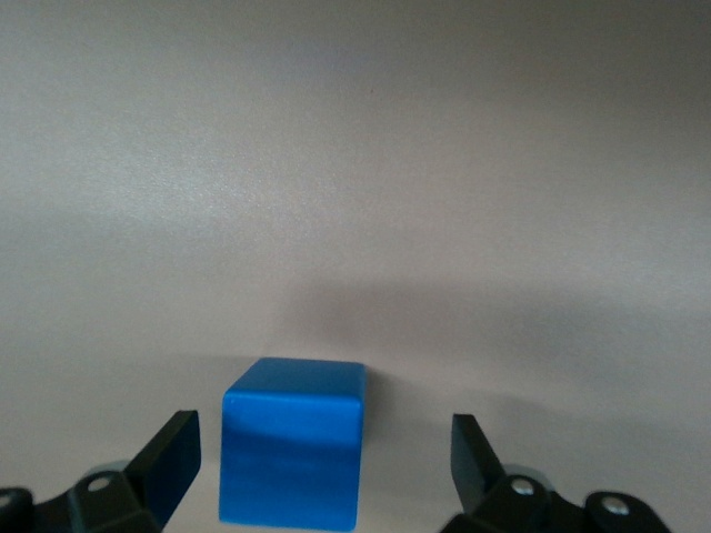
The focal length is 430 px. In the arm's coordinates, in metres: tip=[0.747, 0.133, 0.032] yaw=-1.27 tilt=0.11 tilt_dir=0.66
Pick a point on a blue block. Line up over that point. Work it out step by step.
Blue block: at (292, 455)
Spot straight below the gripper: (330, 424)
Error right in the image ≈ -0.012 m
Error up in the image ≈ -0.004 m
Image right, in the arm's axes = (cos(yaw), sin(yaw)) = (cos(-1.27), sin(-1.27)) = (0.296, -0.955)
Image up, in the arm's axes = (-sin(yaw), cos(yaw)) = (0.955, 0.296)
Move = error right × image right + error up × image up = -0.012 × (0.296, -0.955) + (-0.004) × (0.955, 0.296) = (-0.007, 0.010) m
Target = tip + move = (0.747, 0.133) + (-0.007, 0.010) = (0.740, 0.143) m
Distance to move = √((-0.007)² + 0.010²) = 0.012 m
Lined up already (within 0.02 m)? 0.012 < 0.02, so yes
